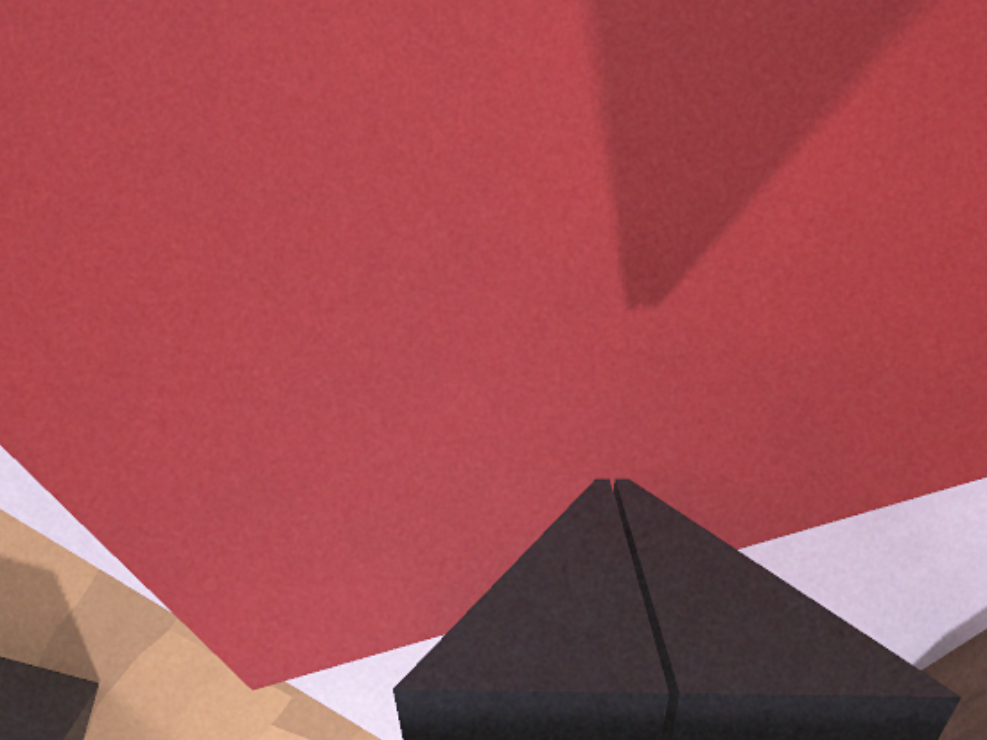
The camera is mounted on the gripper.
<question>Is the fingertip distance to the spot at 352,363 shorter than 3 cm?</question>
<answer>no</answer>
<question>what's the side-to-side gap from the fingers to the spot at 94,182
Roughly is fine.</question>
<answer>About 8 cm left.</answer>
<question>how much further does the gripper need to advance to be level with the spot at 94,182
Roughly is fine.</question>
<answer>2 cm.</answer>
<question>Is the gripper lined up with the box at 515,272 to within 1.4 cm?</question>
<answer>no</answer>
